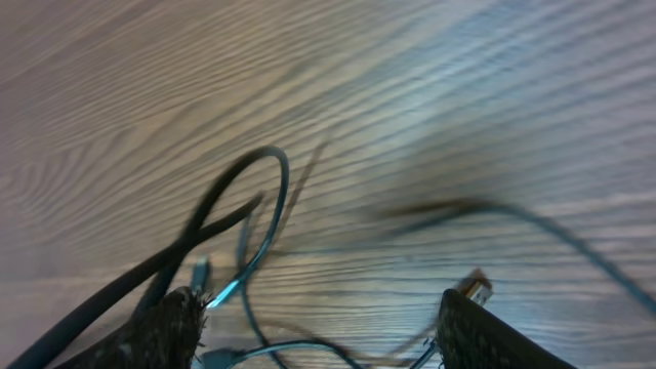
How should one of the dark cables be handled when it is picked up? It should be lifted gently, without pulling hard or bending it sharply.
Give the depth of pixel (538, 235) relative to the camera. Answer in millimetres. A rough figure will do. 184
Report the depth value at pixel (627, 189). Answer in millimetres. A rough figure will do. 167
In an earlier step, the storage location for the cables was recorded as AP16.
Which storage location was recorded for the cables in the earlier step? AP16
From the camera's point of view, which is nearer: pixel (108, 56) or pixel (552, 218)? pixel (552, 218)
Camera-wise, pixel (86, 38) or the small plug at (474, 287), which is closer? small plug at (474, 287)
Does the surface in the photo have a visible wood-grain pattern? Yes, it does.
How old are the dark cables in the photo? The photo cannot show that.
